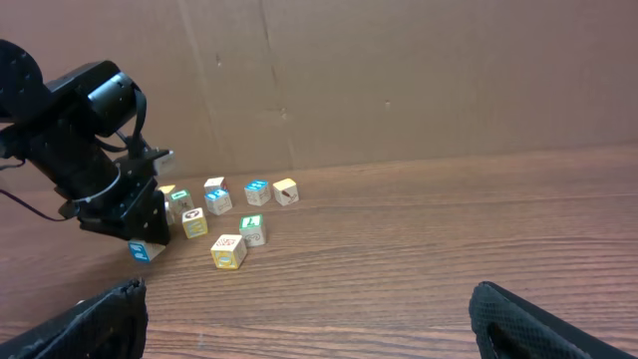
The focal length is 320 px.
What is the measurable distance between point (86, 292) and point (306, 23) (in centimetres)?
50.3

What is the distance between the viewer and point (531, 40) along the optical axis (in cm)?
50.3

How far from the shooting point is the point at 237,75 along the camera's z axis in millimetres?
592

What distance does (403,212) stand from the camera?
0.457 meters

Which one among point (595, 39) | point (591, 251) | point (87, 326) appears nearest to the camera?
point (87, 326)

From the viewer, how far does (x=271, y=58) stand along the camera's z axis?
0.570 metres

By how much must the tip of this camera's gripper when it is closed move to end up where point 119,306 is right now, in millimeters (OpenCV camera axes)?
(-48, -3, -16)

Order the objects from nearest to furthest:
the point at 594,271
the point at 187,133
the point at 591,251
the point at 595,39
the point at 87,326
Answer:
the point at 87,326 → the point at 594,271 → the point at 591,251 → the point at 595,39 → the point at 187,133

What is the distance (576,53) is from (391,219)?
40.1 centimetres

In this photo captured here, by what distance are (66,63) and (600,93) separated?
3.175ft

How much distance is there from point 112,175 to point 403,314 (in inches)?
13.60

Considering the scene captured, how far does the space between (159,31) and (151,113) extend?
162 mm

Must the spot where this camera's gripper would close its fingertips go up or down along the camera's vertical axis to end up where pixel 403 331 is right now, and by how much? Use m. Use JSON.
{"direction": "down", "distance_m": 0.103}

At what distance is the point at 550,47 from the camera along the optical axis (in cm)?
50.4

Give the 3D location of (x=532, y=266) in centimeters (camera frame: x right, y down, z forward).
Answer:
(22.5, 9.2, 33.3)

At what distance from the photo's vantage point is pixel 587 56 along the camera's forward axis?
19.75 inches

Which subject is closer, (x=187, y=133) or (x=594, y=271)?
(x=594, y=271)

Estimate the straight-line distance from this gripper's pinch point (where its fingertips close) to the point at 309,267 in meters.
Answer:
0.297

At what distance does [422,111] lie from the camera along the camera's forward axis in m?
0.574

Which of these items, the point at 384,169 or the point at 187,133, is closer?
the point at 384,169

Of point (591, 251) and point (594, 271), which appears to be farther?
point (591, 251)

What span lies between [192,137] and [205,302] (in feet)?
1.314

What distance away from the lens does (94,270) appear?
0.443 m

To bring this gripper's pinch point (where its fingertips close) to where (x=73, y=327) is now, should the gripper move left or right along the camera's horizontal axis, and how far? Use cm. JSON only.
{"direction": "left", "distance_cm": 5.0}

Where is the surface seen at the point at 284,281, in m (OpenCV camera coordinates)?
(-0.036, 0.118, 0.369)

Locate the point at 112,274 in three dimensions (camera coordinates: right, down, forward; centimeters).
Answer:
(-27.1, 12.9, 42.7)

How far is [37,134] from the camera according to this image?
0.301m
